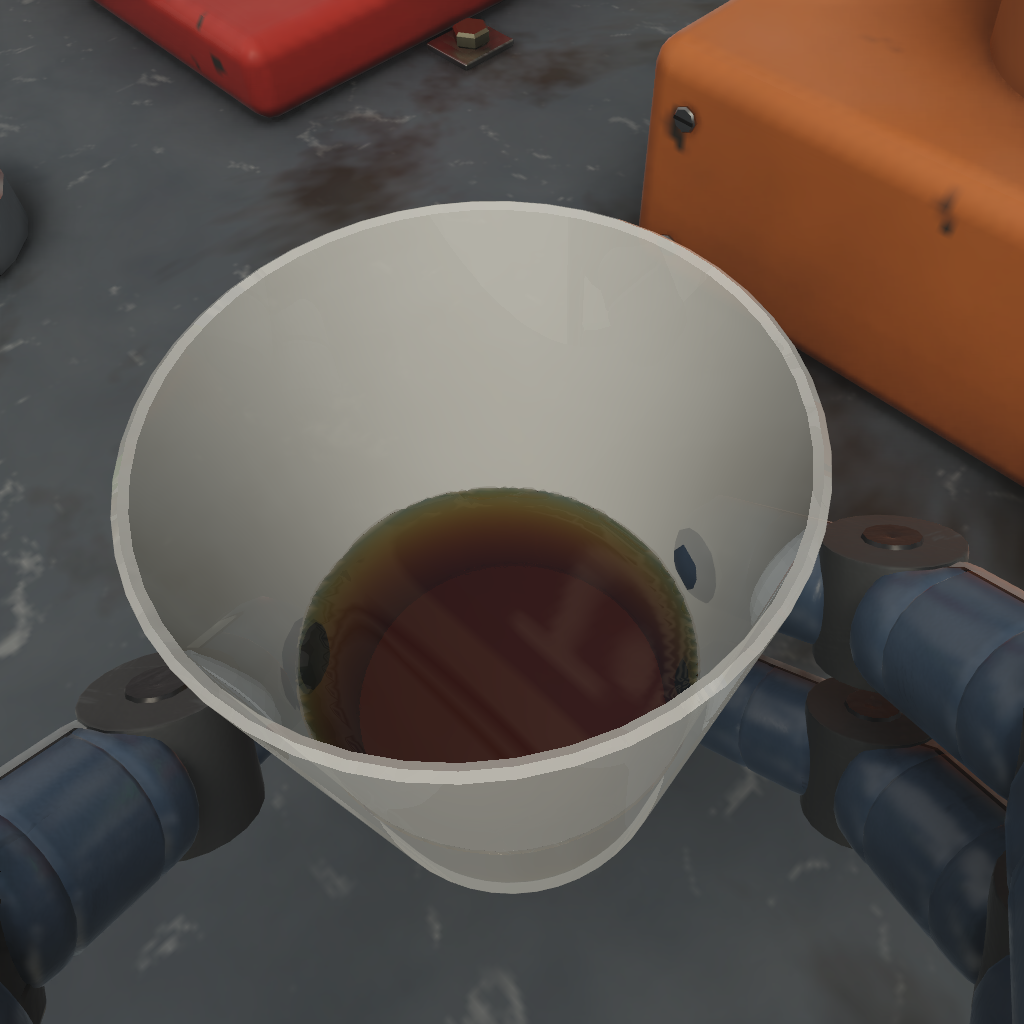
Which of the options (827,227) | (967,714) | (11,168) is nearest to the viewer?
(967,714)

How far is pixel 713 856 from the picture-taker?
17.5 centimetres

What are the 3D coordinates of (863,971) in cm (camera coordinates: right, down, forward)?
(6.6, 8.6, 16.3)

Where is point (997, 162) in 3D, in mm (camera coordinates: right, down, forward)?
(103, -74, 185)

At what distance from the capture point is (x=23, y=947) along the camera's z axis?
0.079 meters

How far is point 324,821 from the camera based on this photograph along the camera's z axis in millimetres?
182

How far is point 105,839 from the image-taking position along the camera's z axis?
0.086 meters

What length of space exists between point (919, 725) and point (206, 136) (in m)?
0.321

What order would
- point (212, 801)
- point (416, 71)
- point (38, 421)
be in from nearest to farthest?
point (212, 801) < point (38, 421) < point (416, 71)

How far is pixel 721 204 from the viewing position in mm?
233

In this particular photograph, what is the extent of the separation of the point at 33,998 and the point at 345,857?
10.0 cm

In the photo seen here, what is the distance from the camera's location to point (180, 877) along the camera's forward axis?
176 millimetres

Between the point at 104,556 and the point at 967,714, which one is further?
the point at 104,556

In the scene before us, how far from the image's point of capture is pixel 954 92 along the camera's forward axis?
19.9 cm

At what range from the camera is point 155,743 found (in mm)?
94

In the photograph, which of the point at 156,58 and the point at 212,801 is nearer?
the point at 212,801

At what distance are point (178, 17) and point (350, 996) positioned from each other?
0.327m

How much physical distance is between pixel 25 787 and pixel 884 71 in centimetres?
22.3

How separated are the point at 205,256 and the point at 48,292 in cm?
5.0

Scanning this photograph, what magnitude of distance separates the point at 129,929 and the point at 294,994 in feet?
0.119

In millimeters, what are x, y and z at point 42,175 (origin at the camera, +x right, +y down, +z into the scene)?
(-167, -120, 310)

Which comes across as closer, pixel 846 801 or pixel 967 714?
pixel 967 714

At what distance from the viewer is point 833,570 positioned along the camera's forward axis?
0.328ft
